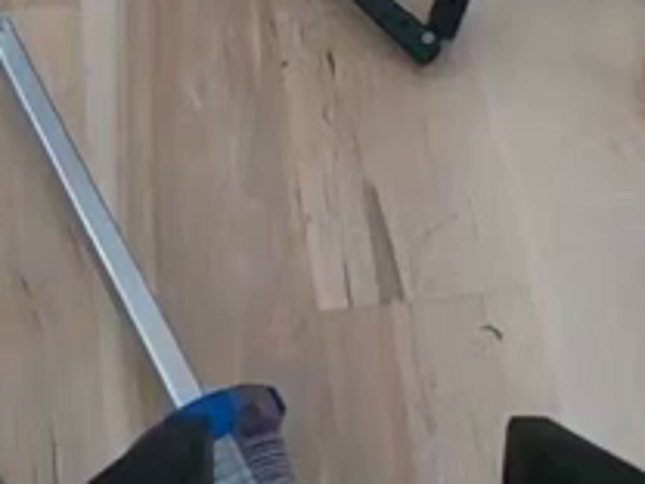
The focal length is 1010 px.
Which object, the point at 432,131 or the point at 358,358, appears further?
the point at 432,131

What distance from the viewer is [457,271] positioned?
0.21 m

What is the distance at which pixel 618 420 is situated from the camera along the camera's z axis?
0.638 feet

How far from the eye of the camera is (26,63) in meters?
0.21

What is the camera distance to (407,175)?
0.21 m

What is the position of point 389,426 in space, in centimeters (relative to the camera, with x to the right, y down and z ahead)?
(1.2, 3.5, 19.1)

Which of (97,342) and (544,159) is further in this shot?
(544,159)

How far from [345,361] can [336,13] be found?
8.4cm

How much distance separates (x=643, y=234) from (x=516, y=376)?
4.3 cm

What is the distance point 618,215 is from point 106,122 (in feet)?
0.36

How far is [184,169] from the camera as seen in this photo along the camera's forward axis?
0.21 metres

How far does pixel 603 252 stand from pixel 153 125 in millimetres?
99

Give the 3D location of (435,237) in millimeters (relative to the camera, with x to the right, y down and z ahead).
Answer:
(23, -1, 209)

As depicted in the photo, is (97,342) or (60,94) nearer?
(97,342)

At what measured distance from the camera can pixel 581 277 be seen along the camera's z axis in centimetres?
20.7

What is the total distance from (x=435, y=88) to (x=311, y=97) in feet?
0.09

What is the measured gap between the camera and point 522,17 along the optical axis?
23.5 centimetres

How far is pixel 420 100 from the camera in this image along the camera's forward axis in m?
0.22

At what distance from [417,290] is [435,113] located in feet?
0.14

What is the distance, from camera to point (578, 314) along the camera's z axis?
20.4cm

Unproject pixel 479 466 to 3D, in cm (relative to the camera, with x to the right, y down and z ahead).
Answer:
(2.9, 4.2, 18.8)
